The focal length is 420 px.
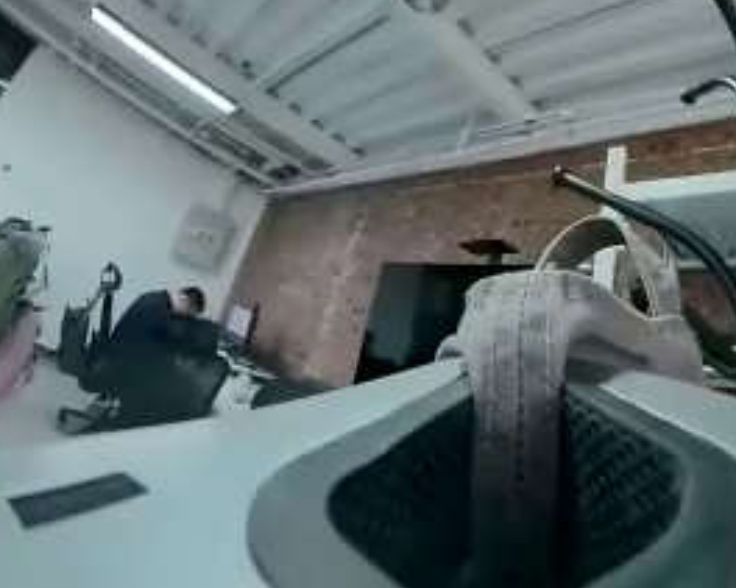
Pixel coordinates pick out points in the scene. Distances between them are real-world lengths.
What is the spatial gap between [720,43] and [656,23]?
33.5 cm

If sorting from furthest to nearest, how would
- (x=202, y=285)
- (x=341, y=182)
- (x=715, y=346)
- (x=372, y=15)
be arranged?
1. (x=202, y=285)
2. (x=341, y=182)
3. (x=372, y=15)
4. (x=715, y=346)

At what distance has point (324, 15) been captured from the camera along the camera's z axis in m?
2.147

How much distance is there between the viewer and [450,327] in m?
1.615

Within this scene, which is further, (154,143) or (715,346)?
(154,143)

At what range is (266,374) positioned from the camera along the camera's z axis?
324.8 cm

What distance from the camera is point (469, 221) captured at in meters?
2.320

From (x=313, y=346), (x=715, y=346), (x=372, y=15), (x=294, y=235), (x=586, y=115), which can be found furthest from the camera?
(x=294, y=235)

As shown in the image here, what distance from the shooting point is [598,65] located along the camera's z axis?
1673 mm

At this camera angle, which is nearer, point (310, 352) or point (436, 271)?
point (436, 271)

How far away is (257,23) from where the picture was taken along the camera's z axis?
97.05 inches

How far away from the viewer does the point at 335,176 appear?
11.829 ft

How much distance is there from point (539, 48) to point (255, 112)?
2.380m

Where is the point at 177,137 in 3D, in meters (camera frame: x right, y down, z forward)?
(-2.146, -1.538, 4.513)

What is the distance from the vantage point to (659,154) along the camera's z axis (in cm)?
146.6

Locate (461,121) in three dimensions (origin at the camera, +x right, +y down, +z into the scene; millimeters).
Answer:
(595, -1165, 2682)

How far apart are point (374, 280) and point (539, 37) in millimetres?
1809

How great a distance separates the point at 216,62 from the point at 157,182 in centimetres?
186.7

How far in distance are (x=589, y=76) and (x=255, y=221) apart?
412.9cm

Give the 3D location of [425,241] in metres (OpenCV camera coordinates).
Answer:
(0.336, -0.313, 2.582)

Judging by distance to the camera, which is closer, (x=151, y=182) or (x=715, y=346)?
(x=715, y=346)

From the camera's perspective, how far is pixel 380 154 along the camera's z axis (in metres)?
3.526

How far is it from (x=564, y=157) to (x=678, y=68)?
2.503ft
